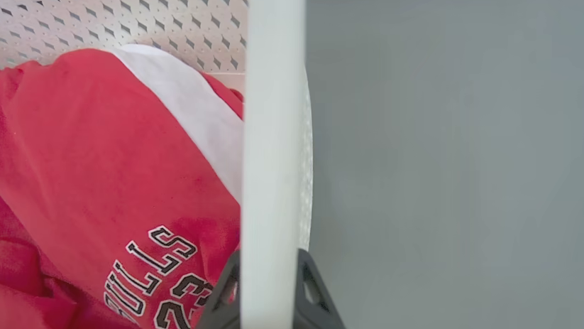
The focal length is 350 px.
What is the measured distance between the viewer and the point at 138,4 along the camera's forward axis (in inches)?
8.36

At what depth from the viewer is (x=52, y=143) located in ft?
0.516

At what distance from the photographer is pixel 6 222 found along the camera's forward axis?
0.573 feet

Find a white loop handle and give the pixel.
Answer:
(271,121)

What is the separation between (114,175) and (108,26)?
4.72 inches

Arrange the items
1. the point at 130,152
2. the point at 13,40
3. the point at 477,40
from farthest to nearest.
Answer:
the point at 477,40
the point at 13,40
the point at 130,152

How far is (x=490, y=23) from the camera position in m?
0.320

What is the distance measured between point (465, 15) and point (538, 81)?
0.272ft

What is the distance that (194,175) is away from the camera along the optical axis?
148 mm

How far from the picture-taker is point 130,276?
0.132 metres

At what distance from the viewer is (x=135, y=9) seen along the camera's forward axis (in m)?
0.214

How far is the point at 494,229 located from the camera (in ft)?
0.833

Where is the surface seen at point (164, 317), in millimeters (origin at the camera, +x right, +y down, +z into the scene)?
(-51, 60, 128)

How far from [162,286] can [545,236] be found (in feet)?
0.840

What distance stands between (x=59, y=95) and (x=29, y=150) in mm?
30

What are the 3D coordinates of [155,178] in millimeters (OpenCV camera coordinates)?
(-58, 5, 146)

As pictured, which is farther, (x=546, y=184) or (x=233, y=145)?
(x=546, y=184)

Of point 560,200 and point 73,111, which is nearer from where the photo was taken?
point 73,111
